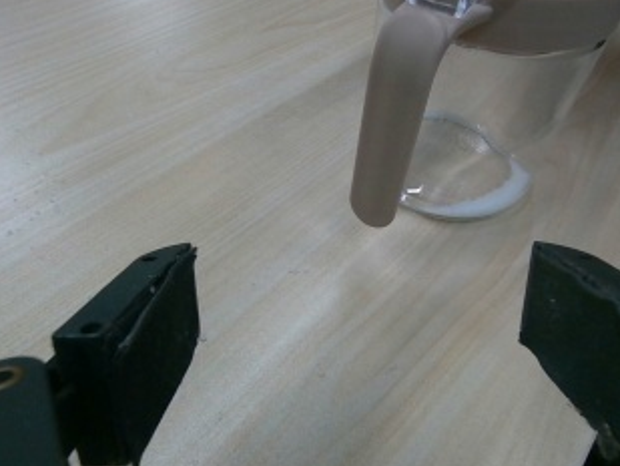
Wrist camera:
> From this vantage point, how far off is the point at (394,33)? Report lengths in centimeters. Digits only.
11.1
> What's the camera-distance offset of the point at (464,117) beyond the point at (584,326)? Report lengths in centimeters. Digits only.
8.0
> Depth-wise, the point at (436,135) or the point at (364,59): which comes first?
point at (436,135)
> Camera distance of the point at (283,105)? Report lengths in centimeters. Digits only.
23.7
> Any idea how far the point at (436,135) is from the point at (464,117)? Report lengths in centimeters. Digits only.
6.5
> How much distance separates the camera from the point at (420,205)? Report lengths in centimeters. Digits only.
18.4
